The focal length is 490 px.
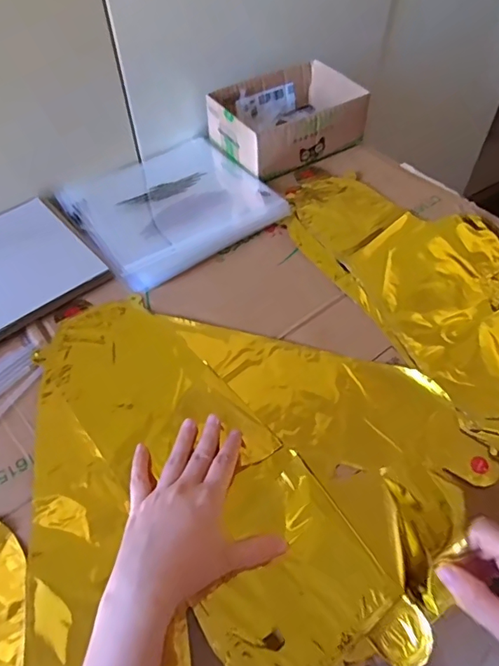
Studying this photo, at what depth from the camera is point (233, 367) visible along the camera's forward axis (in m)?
0.469

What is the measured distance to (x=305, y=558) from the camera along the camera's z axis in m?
0.371

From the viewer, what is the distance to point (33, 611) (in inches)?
13.60

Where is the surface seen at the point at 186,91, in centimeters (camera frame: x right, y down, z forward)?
(-9.0, -34.4, 69.2)

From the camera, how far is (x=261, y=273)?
54.9 cm

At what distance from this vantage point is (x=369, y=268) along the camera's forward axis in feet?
1.742

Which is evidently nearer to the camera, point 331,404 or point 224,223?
point 331,404

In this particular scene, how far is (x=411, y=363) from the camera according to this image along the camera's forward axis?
18.45 inches

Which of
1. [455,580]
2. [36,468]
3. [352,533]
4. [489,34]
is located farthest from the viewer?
[489,34]

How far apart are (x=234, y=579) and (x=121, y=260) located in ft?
1.126

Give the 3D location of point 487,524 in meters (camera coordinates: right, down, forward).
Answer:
(0.155, 0.125, 0.316)

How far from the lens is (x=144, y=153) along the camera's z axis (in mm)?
679

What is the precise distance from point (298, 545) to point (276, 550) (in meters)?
0.017

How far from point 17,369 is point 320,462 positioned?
11.98 inches

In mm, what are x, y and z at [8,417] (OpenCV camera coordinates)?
(-221, 78, 446)

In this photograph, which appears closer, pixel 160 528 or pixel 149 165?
pixel 160 528

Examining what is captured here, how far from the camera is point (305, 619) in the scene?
0.350m

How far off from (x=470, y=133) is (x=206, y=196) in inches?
40.49

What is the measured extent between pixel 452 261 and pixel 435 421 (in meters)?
0.202

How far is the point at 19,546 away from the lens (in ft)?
1.226

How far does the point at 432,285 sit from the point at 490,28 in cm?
96.9

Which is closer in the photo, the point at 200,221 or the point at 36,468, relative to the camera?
the point at 36,468

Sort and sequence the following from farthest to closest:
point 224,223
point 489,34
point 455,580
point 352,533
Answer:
point 489,34
point 224,223
point 352,533
point 455,580
